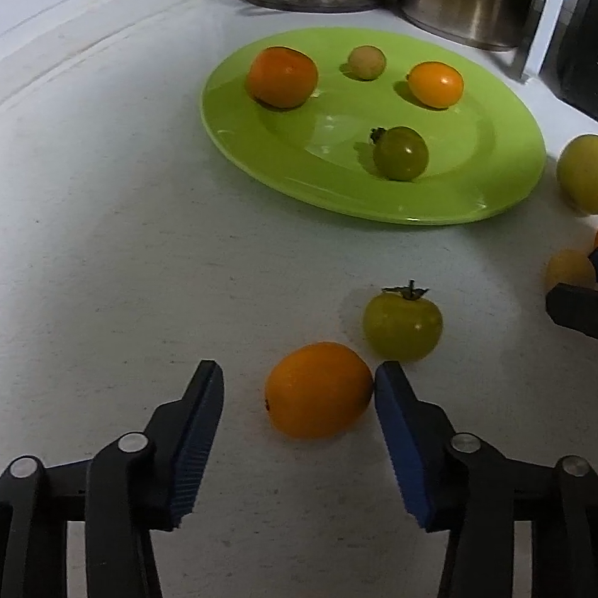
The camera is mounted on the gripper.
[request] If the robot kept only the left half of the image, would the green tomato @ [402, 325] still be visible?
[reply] No.
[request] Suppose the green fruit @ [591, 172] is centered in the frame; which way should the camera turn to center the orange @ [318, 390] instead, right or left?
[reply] Left.
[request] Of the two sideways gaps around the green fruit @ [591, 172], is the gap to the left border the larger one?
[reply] Yes.
